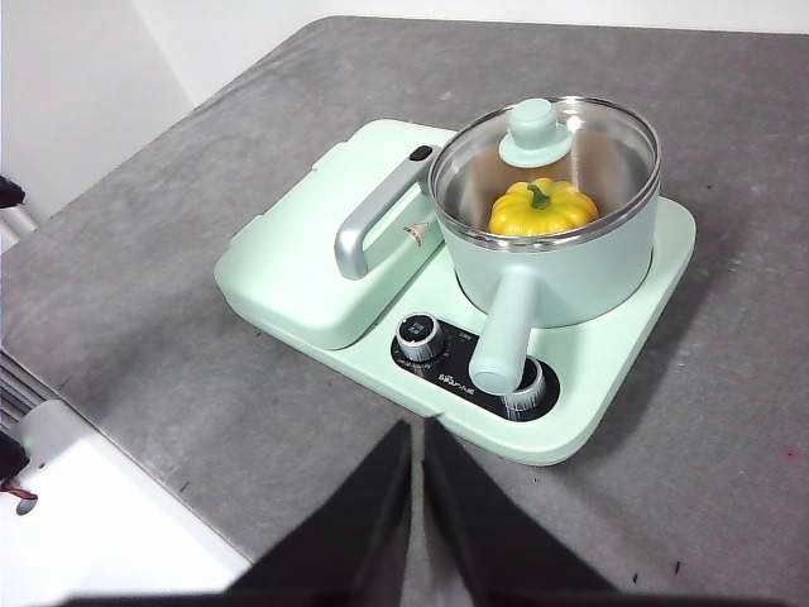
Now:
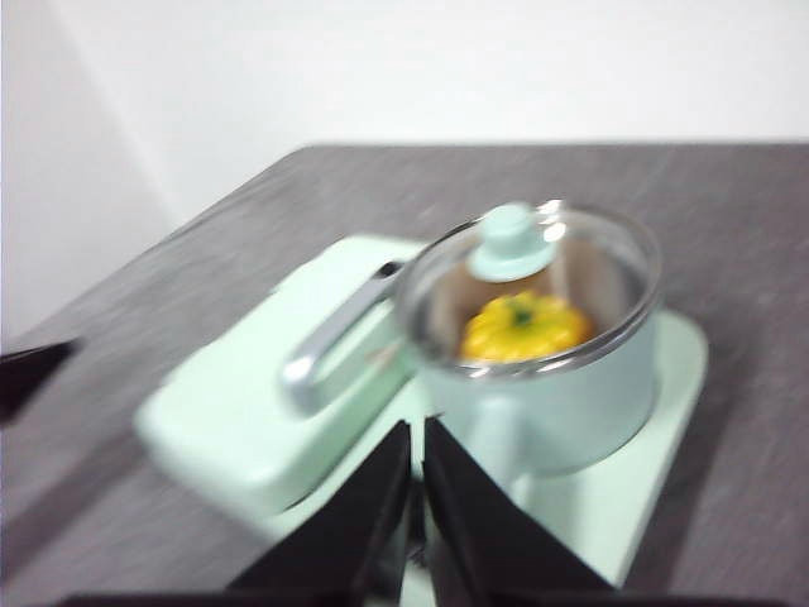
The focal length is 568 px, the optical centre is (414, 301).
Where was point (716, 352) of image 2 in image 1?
[707, 232]
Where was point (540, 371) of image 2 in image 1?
[553, 243]
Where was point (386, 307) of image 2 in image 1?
[420, 186]
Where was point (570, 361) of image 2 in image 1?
[579, 236]
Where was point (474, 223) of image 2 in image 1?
[501, 112]
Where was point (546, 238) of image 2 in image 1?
[567, 128]
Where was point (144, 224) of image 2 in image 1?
[156, 96]
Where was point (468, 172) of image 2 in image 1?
[490, 53]
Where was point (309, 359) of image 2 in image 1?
[359, 229]
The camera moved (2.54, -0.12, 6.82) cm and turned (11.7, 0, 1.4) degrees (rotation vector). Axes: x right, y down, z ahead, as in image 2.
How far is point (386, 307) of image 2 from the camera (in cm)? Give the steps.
Same point in image 1: (420, 186)
Lens distortion: small
Without the rotation = (420, 186) rotated by (-11.7, 0, -1.4) degrees = (419, 303)
Shift in x = 419 - 386 = 33 px
Pixels from centre = 419 - 414 = 5 px
Depth = (focal length × move right - pixels from centre × move ahead) / shift = (568 × 2.54 - 5 × 6.82) / 33 = (1442.72 - 34.1) / 33 = 1408.62 / 33 = 42.7 cm
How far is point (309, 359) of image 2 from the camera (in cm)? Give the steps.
Same point in image 1: (359, 229)
Lens distortion: small
Without the rotation = (359, 229) rotated by (-11.7, 0, -1.4) degrees = (359, 347)
Shift in x = 359 - 309 = 50 px
Pixels from centre = 359 - 414 = -55 px
Depth = (focal length × move right - pixels from centre × move ahead) / shift = (568 × 2.54 - (-55) × 6.82) / 50 = (1442.72 - (-375.1)) / 50 = 1817.82 / 50 = 36.4 cm
